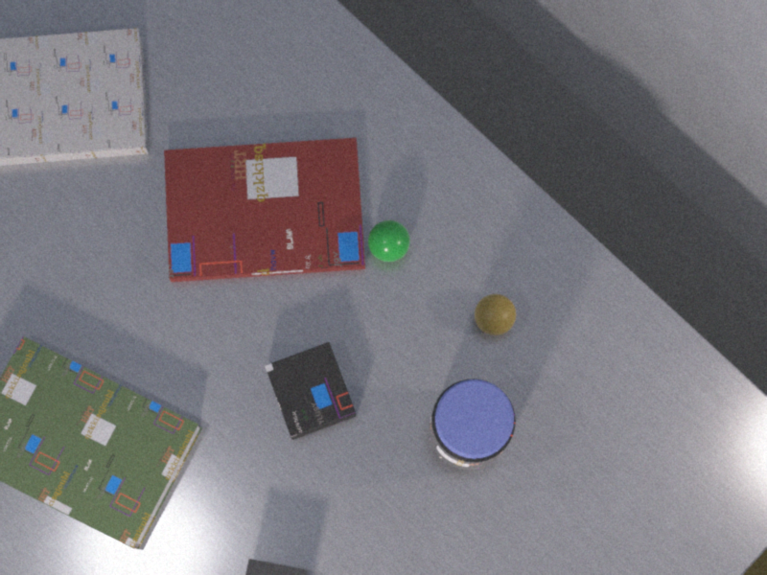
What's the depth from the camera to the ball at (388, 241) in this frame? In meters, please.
Depth: 1.50 m.
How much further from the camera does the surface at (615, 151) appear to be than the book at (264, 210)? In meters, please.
The surface at (615, 151) is 0.34 m farther back.
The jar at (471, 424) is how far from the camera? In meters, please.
1.39 m, roughly.
